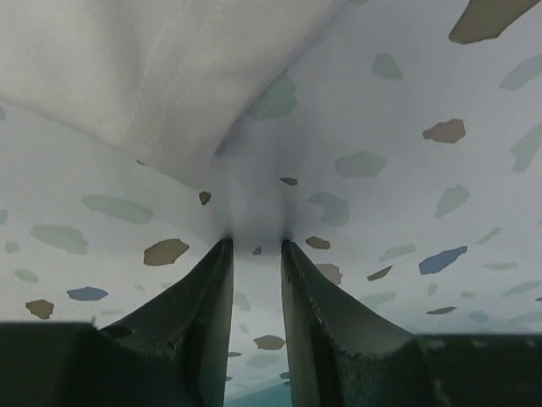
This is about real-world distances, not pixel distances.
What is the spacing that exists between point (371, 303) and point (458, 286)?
37 mm

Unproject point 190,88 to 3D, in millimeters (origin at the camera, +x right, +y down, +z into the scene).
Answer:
(-18, -25, 94)

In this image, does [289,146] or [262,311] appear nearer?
[289,146]

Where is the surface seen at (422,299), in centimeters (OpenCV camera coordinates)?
(6.7, 4.3, 19.3)

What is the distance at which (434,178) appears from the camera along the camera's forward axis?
12.8cm

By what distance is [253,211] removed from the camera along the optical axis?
13.5 cm

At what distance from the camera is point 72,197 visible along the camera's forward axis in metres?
0.124

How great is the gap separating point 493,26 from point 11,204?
13.2cm

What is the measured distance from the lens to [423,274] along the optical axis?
175 millimetres

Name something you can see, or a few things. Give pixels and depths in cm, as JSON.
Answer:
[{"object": "white t-shirt", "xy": [98, 34], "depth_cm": 8.3}]

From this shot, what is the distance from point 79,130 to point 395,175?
86 millimetres

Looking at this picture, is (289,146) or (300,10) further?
(289,146)

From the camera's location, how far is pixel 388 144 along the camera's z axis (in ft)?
0.378

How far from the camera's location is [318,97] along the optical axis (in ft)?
0.332

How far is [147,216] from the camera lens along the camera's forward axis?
0.134 meters

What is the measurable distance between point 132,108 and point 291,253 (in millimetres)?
64

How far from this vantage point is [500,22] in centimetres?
8.9

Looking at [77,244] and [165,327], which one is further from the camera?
[77,244]
